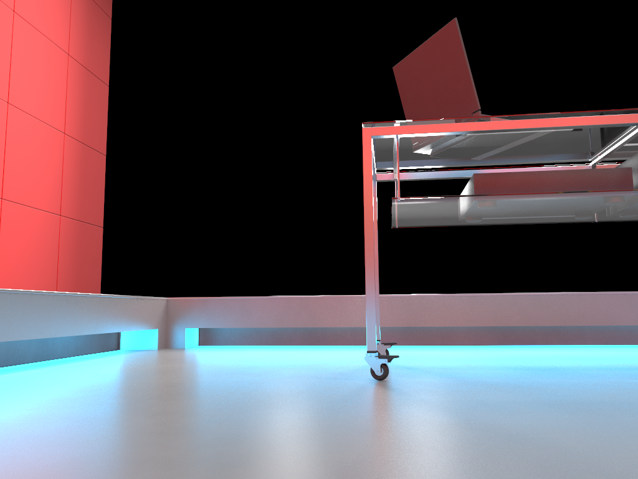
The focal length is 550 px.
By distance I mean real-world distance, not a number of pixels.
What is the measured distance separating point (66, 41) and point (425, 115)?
8.61 ft

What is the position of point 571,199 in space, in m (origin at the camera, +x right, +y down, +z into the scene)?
(0.69, -0.11, 1.52)

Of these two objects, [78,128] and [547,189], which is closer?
[547,189]

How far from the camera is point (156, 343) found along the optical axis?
2.67 meters

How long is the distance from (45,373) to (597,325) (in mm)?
2263

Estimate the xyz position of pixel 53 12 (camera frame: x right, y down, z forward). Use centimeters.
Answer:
(-156, -133, 325)

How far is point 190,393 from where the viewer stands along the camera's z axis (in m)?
1.24

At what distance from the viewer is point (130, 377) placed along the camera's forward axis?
156 centimetres

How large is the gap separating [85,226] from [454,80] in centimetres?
273

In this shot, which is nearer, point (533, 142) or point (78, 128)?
point (533, 142)

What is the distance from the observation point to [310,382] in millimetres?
1411

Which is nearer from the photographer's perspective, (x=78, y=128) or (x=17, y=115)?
(x=17, y=115)

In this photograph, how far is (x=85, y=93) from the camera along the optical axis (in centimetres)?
357

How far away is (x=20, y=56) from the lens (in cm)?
294

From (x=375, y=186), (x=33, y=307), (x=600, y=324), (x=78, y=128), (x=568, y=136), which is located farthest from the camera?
(x=78, y=128)

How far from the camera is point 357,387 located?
4.30 feet

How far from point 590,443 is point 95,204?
3479mm

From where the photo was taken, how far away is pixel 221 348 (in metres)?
2.74

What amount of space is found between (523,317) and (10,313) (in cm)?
209

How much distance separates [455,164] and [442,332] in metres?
1.13

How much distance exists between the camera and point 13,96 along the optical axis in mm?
2875

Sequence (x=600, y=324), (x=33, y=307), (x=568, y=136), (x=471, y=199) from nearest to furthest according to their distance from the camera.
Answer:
(x=471, y=199), (x=568, y=136), (x=33, y=307), (x=600, y=324)

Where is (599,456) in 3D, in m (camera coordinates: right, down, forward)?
(0.34, 0.27, 0.68)
